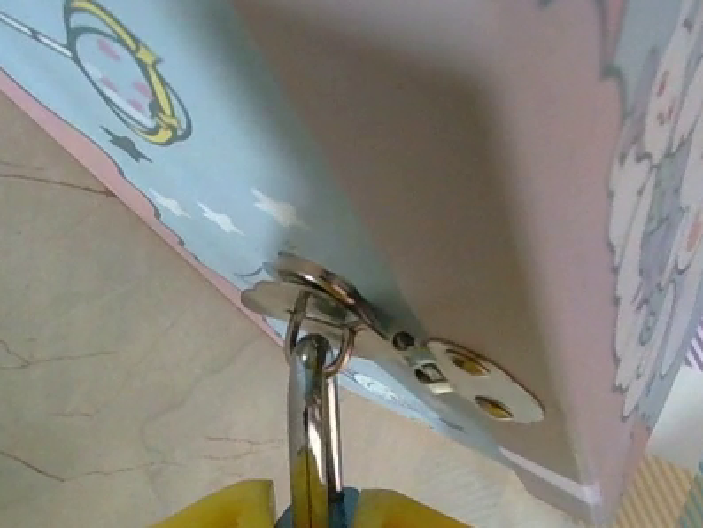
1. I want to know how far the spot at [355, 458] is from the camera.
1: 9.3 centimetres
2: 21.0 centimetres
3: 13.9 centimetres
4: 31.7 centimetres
2
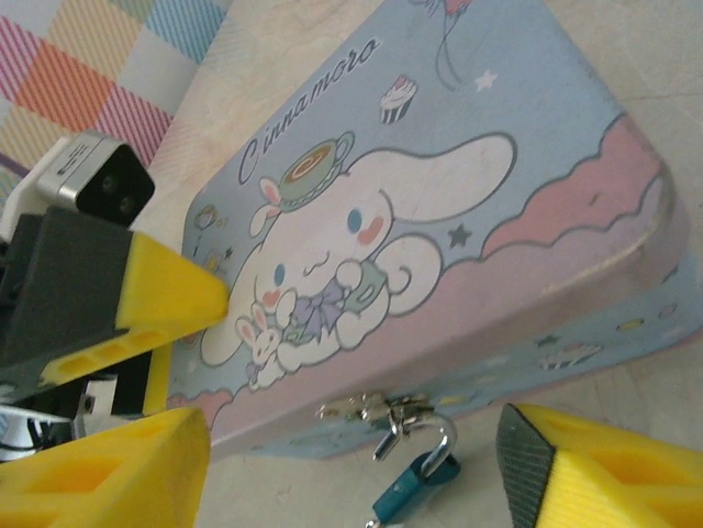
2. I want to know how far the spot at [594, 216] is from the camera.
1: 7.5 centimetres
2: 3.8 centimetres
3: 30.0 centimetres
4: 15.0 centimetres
1
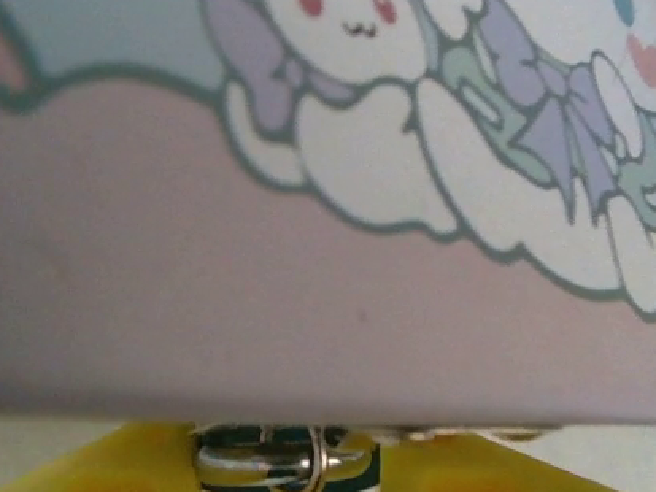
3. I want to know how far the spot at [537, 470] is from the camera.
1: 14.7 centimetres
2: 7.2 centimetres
2
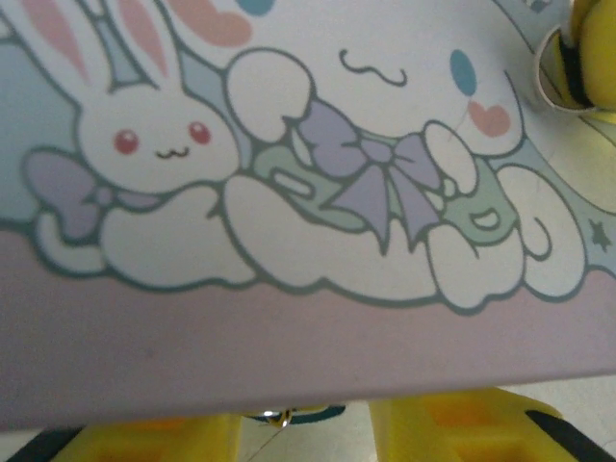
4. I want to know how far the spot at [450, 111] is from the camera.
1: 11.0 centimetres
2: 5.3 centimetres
2
